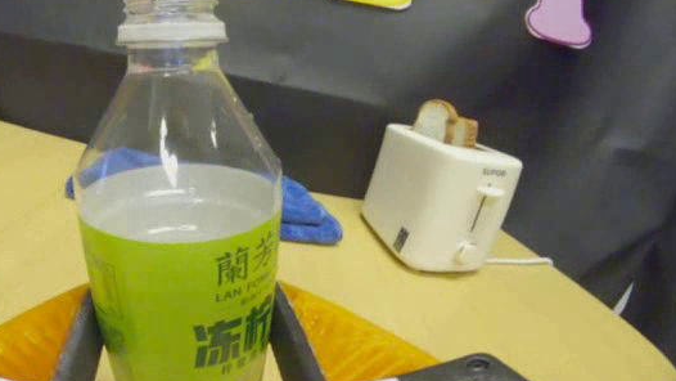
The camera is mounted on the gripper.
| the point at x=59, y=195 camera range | 17 inches |
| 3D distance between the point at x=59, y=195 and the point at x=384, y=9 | 23 inches |
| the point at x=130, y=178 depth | 4 inches |
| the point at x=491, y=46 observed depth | 24 inches |
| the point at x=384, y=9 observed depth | 24 inches |
